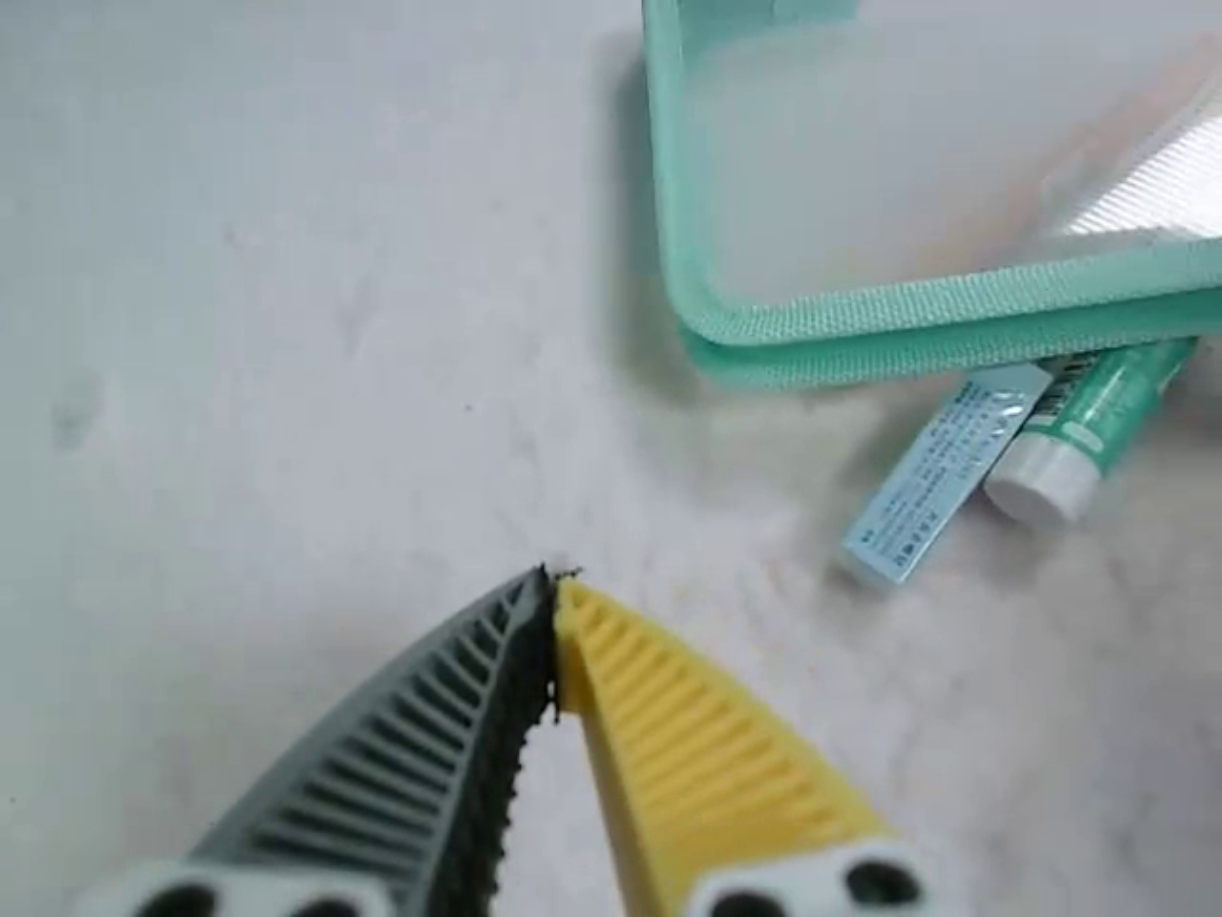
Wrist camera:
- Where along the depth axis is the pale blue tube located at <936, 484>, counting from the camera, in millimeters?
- roughly 180 mm
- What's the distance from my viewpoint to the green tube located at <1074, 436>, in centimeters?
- roughly 18 cm
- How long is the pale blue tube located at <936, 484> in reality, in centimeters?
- roughly 6 cm
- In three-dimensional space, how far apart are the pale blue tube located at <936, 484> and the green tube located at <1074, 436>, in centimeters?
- roughly 3 cm
